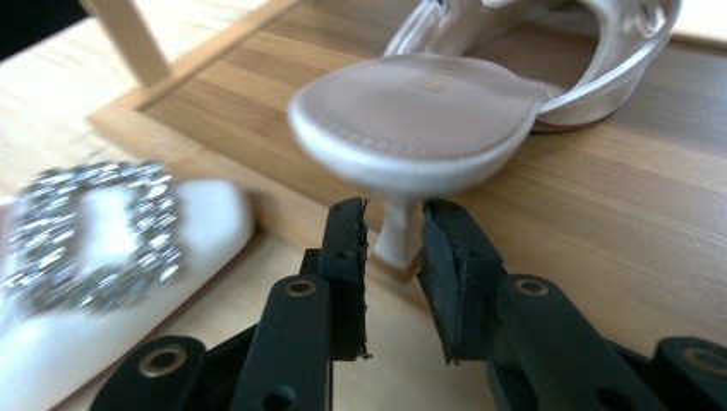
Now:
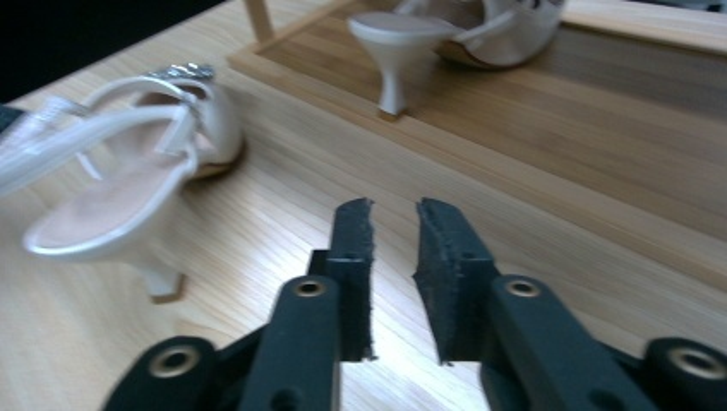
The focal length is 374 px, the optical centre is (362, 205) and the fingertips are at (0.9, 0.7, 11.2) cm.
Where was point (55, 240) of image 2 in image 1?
out of view
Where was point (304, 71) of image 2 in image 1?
[222, 147]
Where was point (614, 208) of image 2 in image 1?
out of view
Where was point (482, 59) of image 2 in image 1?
[560, 122]
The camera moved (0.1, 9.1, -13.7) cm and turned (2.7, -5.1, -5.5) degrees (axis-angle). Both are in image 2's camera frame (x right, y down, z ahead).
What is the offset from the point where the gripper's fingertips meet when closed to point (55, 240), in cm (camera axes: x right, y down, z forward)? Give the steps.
Same point in image 1: out of view, so can't triangulate
Depth by eye ~ 14.3 cm
Right of the camera ~ -11.9 cm
Down from the camera ~ 1.4 cm
Offset = (right, down, depth) - fingertips = (-11.9, 1.4, 14.3) - (0.9, 0.7, 11.2) = (-12.8, 0.7, 3.1) cm
Is that point where the fingertips would close? no
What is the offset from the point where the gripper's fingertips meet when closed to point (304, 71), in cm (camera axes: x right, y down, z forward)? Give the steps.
Same point in image 1: (222, 147)
Lens distortion: small
Without the rotation = (222, 147) rotated by (-2.7, 5.1, 5.5) degrees = (265, 155)
Shift in y = 155 - 71 = 84 px
Pixels from centre = 155 - 205 = -50 px
Depth = (focal length * move down - pixels from centre * move ahead) / shift = (374 * 9.1 - (-50) * (-13.7)) / 84 = (3403.4 - 685) / 84 = 2718.4 / 84 = 32.4 cm
Right of the camera = (x - centre x) * depth / focal length = (304 - 362) * 32.4 / 374 = -5.0 cm
Down from the camera = (y - centre y) * depth / focal length = (71 - 205) * 32.4 / 374 = -11.6 cm
Offset = (right, down, depth) - fingertips = (-5.0, -11.6, 32.4) - (0.9, 0.7, 11.2) = (-5.9, -12.3, 21.2) cm
Is that point where the fingertips would close? no
